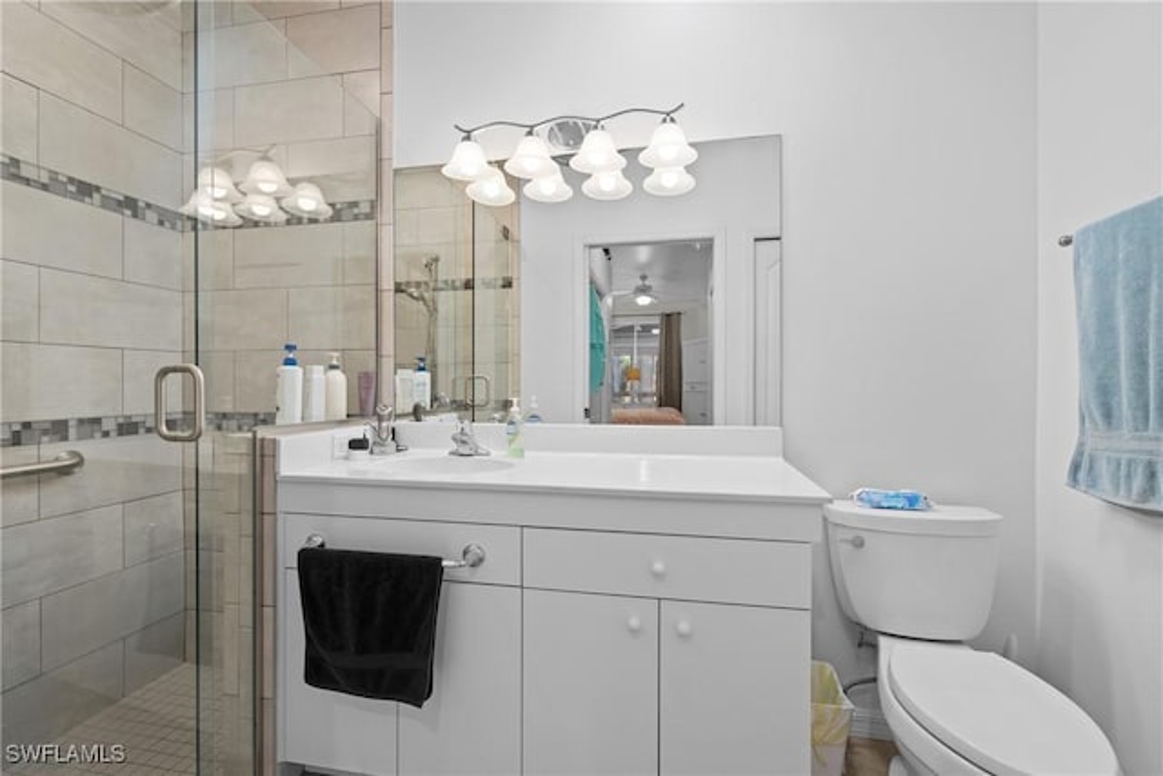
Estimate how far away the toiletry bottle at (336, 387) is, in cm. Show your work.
Edge pixels: (336, 352), (336, 421)
Actual span ≈ 21.4 cm
Span in pixels = 421 − 352 = 69 px
Focal length ≈ 570 px
Distance from the camera = focal length × actual span / span in pixels = 570 × 21.4 / 69 = 176.8 cm
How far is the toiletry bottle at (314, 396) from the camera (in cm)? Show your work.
Edge pixels: (314, 364), (314, 422)
Actual span ≈ 17.3 cm
Span in pixels = 422 − 364 = 58 px
Distance from the camera = focal length × actual span / span in pixels = 570 × 17.3 / 58 = 170.0 cm
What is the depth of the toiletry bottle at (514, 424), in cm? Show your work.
Edge pixels: (514, 398), (514, 458)
Actual span ≈ 18.4 cm
Span in pixels = 458 − 398 = 60 px
Distance from the camera = focal length × actual span / span in pixels = 570 × 18.4 / 60 = 174.8 cm
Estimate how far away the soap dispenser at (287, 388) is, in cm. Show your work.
Edge pixels: (289, 342), (289, 424)
Actual span ≈ 23.5 cm
Span in pixels = 424 − 342 = 82 px
Distance from the camera = focal length × actual span / span in pixels = 570 × 23.5 / 82 = 163.4 cm
